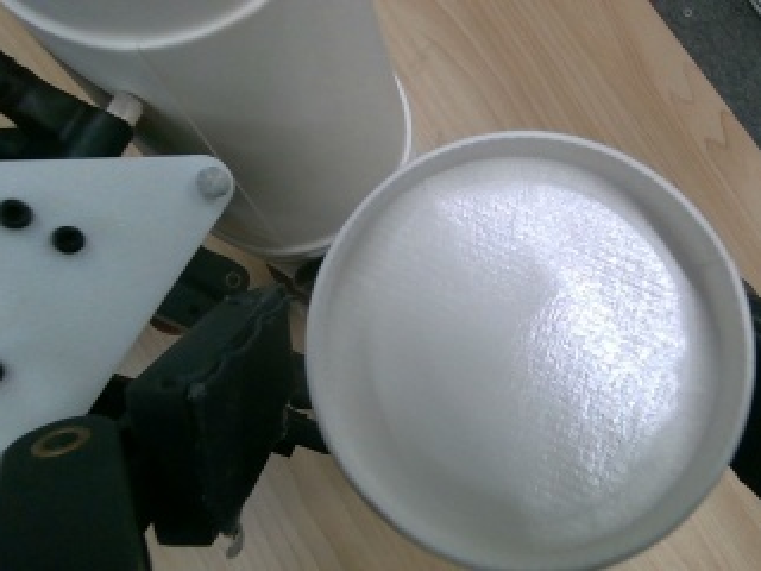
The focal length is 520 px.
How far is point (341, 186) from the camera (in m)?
0.146
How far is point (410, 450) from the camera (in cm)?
7.4
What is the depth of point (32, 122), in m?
0.083
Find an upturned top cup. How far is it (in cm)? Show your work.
Location: (529, 346)
Edge pixels: (305, 350), (752, 350)
Size in the image = 752 - 305 = 447 px
Actual size: about 6.3 cm
Depth = focal length * actual size / size in the image = 520 * 6.3 / 447 = 7.3 cm
